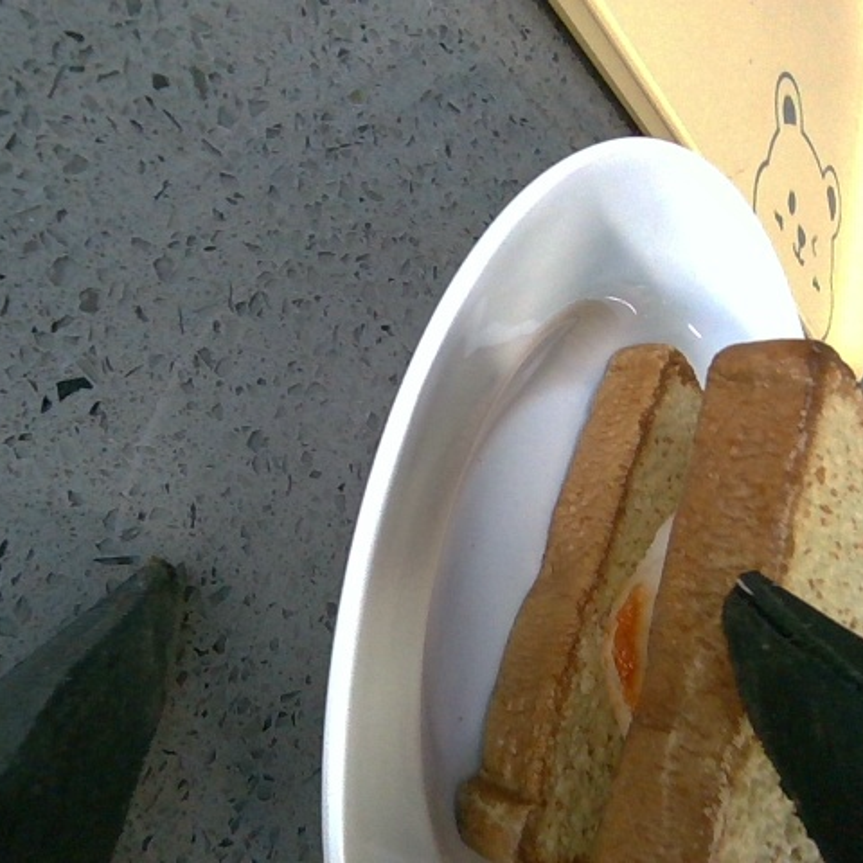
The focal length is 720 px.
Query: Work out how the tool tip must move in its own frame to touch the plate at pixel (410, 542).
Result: 0.2 inches to the left, then 0.4 inches up, then 0.0 inches back
